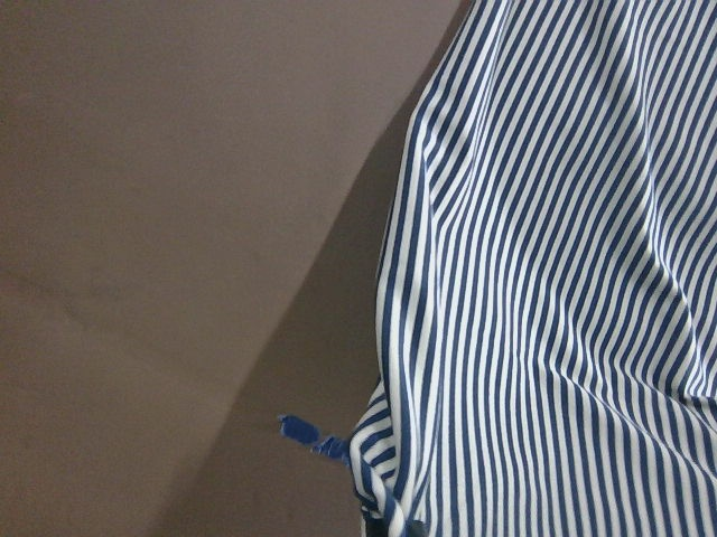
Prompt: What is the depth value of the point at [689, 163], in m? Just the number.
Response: 0.276

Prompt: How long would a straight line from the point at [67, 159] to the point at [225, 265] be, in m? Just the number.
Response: 0.085

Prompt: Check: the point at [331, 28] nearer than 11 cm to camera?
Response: no

